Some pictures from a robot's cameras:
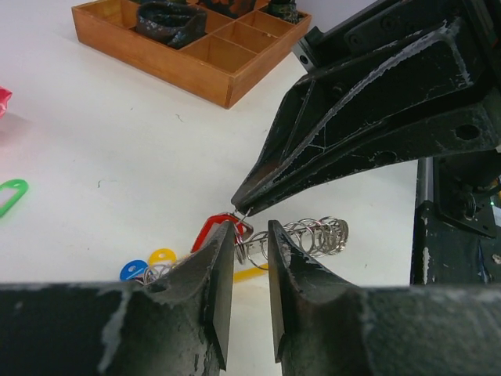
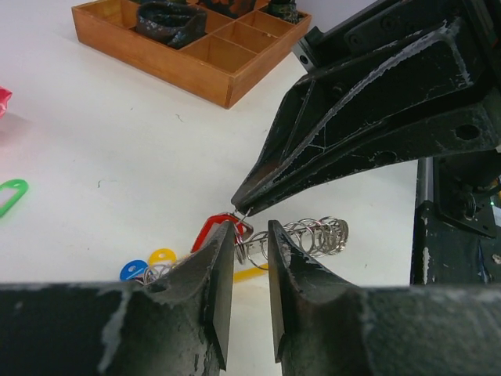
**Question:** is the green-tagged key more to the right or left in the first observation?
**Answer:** Left.

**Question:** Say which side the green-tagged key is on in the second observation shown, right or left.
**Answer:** Left.

